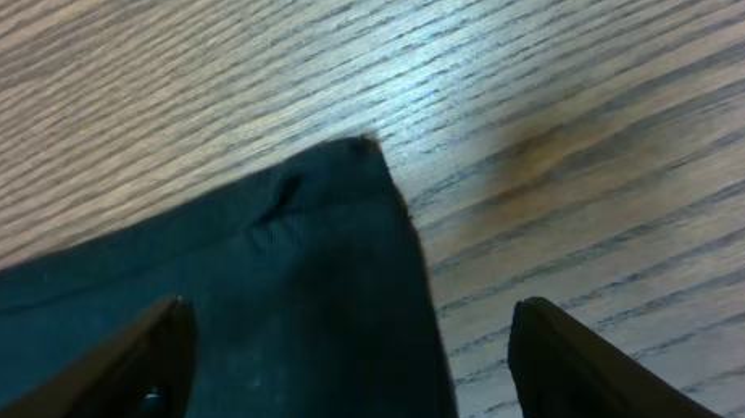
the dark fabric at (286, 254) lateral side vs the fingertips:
left
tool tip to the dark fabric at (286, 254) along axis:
0.056 metres
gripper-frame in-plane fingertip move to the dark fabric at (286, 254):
left by 0.020 metres, down by 0.028 metres
